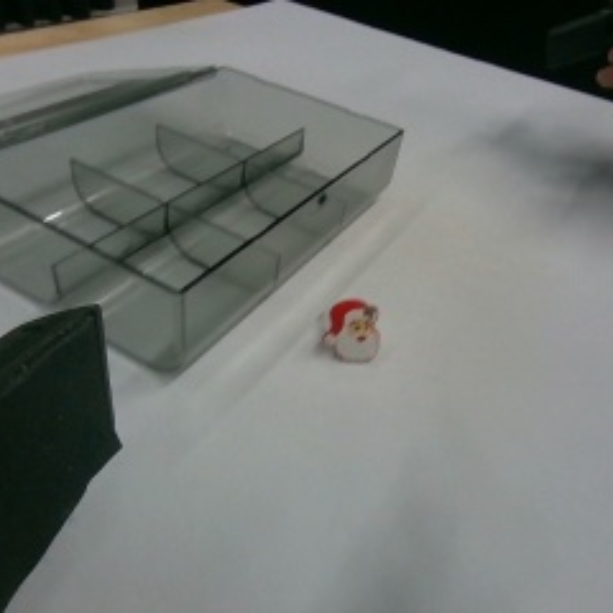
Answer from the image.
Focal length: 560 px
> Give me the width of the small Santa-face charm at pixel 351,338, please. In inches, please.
0.8
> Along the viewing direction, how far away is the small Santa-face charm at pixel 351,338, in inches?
8.7
